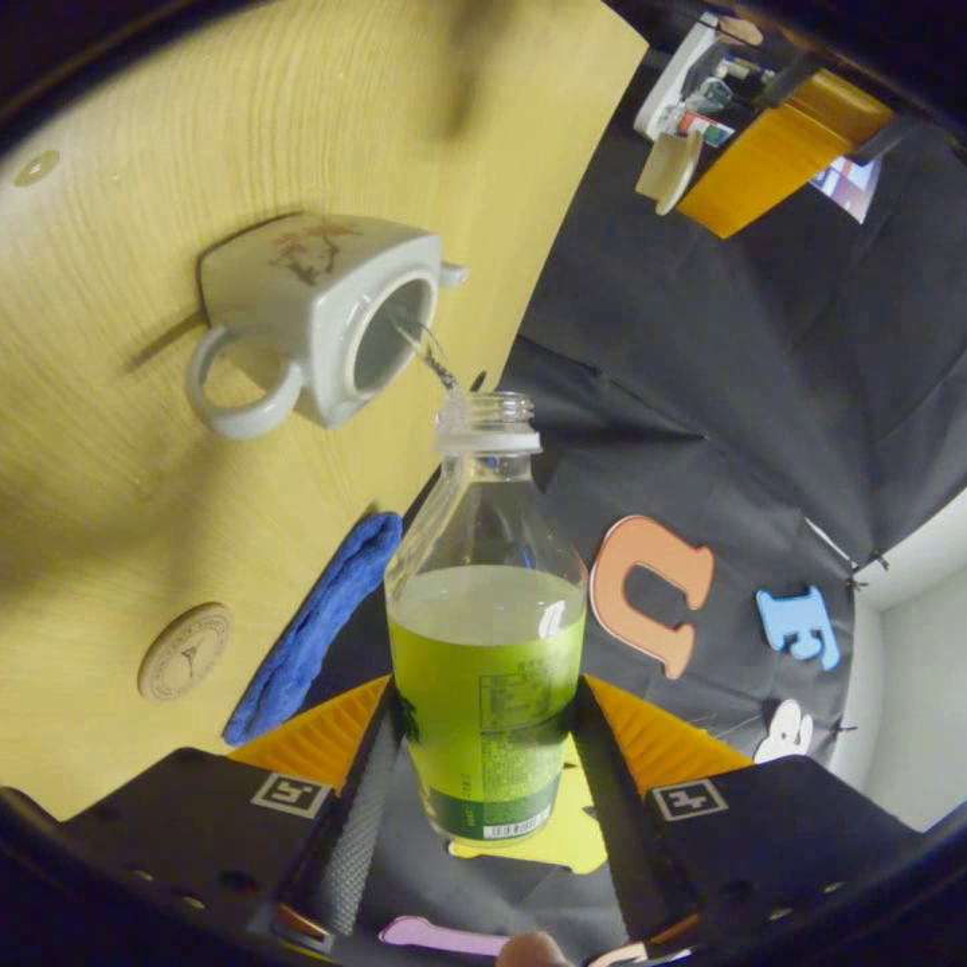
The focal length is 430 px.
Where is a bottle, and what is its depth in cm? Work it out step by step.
Pixel: (484, 575)
Endpoints: (388, 620), (583, 620)
Size in the image = 583 - 388 = 195 px
Real size: about 5.1 cm
Depth = focal length * real size / size in the image = 430 * 5.1 / 195 = 11.2 cm
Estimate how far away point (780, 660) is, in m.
0.847
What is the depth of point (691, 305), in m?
0.750
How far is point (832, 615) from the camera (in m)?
1.028
